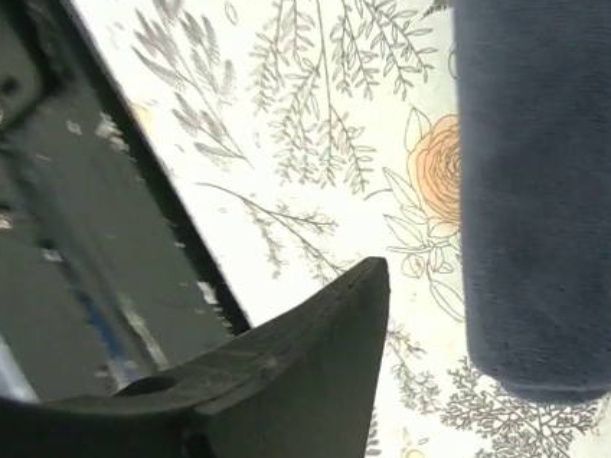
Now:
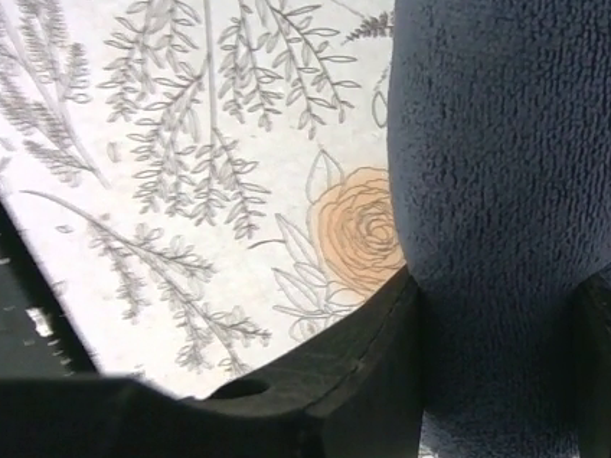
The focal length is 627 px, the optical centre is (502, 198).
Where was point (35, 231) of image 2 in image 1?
[202, 215]
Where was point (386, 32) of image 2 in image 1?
[452, 4]
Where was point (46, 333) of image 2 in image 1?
[212, 302]
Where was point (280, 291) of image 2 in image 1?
[390, 233]
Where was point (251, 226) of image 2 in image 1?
[363, 181]
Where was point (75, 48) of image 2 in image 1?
[228, 63]
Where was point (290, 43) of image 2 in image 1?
[382, 27]
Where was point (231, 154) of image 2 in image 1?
[344, 124]
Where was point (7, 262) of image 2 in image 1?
[183, 246]
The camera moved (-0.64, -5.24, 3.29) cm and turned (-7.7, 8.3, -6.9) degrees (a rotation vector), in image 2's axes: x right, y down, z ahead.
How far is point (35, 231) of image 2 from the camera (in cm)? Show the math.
Match in image 1: (202, 215)
Lens distortion: too large to triangulate
Depth by eye ≈ 19.5 cm
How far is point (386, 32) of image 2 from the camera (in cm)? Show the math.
Match in image 1: (452, 4)
Lens distortion: small
Without the rotation = (452, 4) rotated by (7.7, -8.3, 6.9) degrees = (385, -109)
Shift in y = -109 − 32 = -141 px
Pixels from centre = -109 − 198 = -307 px
Depth = (focal length × move down − pixels from centre × move ahead) ÷ shift = (627 × (-5.24) − (-307) × 3.29) ÷ (-141) = (-3285.48 − (-1010.03)) ÷ (-141) = -2275.45 ÷ (-141) = 16.1 cm
